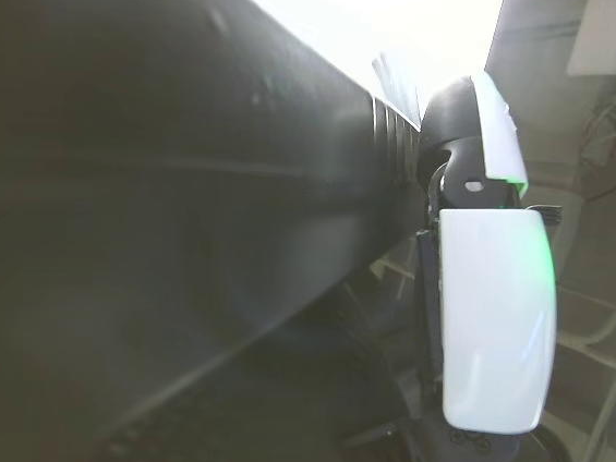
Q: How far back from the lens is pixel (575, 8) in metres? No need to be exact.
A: 1.7 meters
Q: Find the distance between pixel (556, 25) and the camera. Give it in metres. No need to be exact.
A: 1.8 meters
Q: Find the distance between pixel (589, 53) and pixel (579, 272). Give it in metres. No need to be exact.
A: 1.1 meters
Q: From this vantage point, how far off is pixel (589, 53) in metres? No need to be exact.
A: 1.7 meters
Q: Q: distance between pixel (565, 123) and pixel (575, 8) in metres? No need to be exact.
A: 0.5 meters
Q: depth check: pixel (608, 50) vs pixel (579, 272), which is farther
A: Pixel (579, 272)
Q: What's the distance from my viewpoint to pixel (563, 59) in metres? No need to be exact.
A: 1.8 meters
